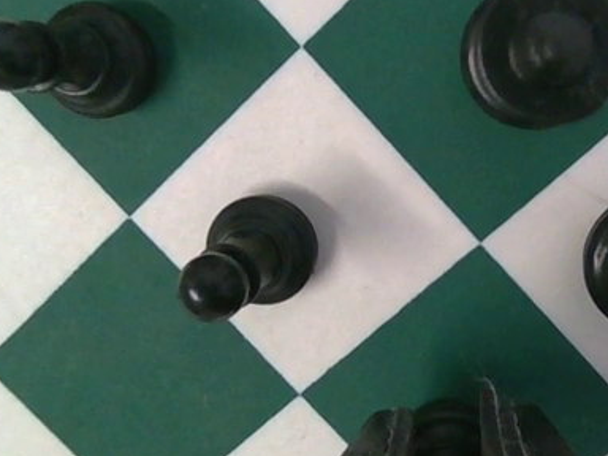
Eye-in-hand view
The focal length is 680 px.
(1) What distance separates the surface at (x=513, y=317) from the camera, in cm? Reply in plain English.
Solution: The surface at (x=513, y=317) appears at a camera distance of 9.5 centimetres.
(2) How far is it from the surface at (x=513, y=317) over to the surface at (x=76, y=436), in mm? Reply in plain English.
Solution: Going straight from the surface at (x=513, y=317) to the surface at (x=76, y=436) covers 74 millimetres.
